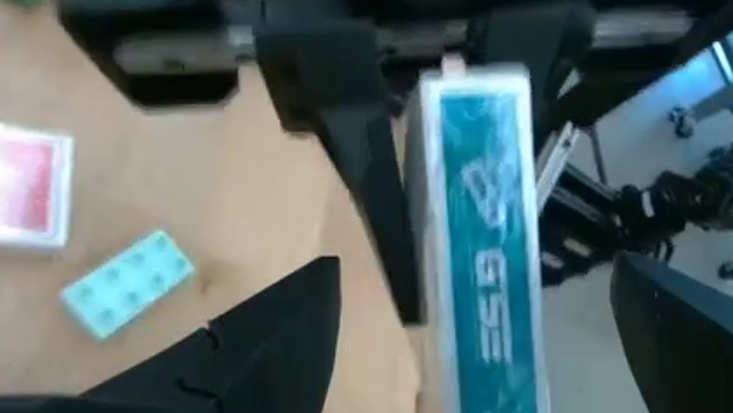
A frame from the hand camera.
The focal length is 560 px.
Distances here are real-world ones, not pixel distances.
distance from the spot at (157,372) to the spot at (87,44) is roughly 11.4 centimeters
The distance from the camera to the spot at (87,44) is 15.0 centimeters.
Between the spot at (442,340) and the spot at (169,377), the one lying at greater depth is the spot at (442,340).
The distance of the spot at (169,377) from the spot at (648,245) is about 71.4 centimeters.
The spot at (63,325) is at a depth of 30.0 centimeters.
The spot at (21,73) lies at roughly 34.4 centimeters from the camera.
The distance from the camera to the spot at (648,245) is 67.3 centimeters.
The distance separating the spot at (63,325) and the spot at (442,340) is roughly 26.4 centimeters.
